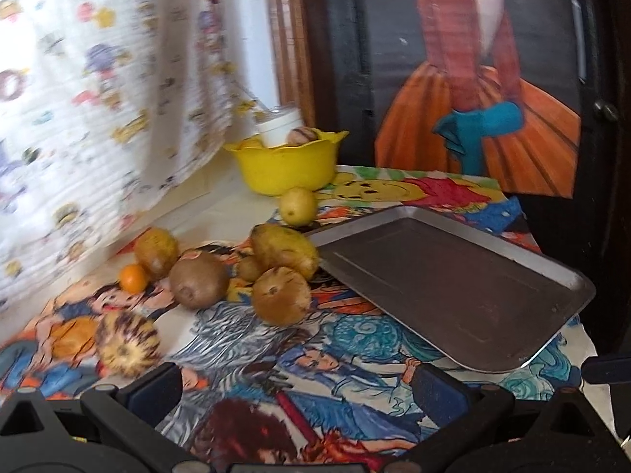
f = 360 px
Seen from the camera, which is farther off, the kiwi seen at 198,275 or the yellow bowl seen at 271,170? -> When the kiwi seen at 198,275 and the yellow bowl seen at 271,170 are compared by camera distance, the farther is the yellow bowl.
From this photo, how wide is the kiwi seen at 198,275? -> From the image, the width of the kiwi seen at 198,275 is estimated at 5.4 cm.
What distance is the colourful cartoon cloth seen at 65,71 from the camera at? -> The colourful cartoon cloth seen at 65,71 sits 26.4 cm from the camera.
How far from the camera would you say the metal tray seen at 489,302 is? -> The metal tray seen at 489,302 has a depth from the camera of 28.9 cm.
